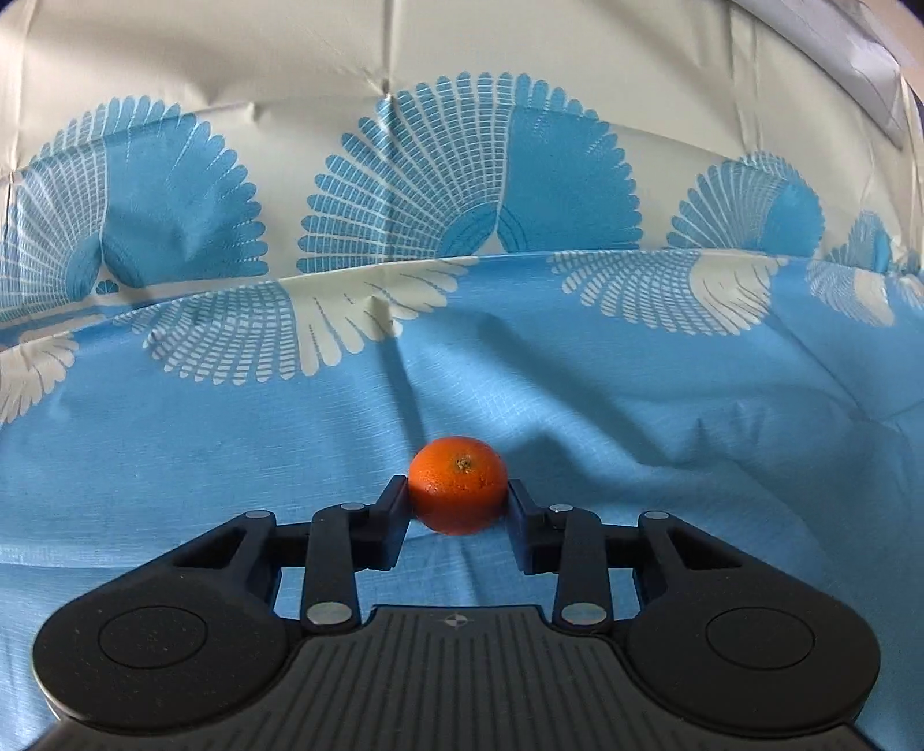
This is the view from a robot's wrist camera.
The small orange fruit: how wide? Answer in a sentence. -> That'd be about 3.0 cm.
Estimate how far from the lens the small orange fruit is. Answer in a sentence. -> The depth is 12.5 cm.
